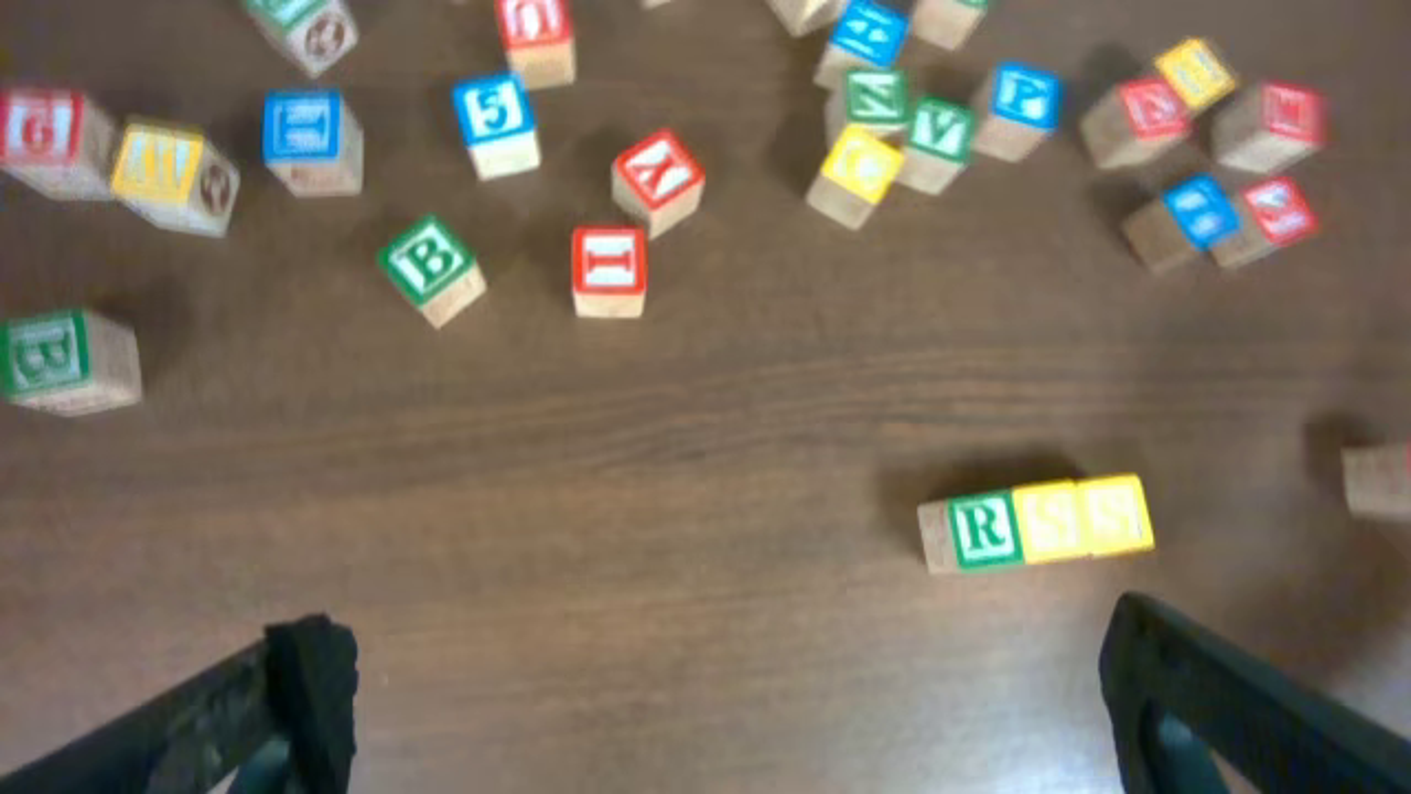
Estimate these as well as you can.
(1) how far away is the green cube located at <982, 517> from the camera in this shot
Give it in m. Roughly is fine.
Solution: about 0.30 metres
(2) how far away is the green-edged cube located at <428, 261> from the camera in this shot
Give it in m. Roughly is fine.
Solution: about 0.29 metres
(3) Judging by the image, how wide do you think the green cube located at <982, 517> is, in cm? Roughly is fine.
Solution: about 3 centimetres
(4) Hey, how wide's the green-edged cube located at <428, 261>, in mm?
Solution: about 31 millimetres
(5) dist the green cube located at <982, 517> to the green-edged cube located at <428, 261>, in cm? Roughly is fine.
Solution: about 25 centimetres
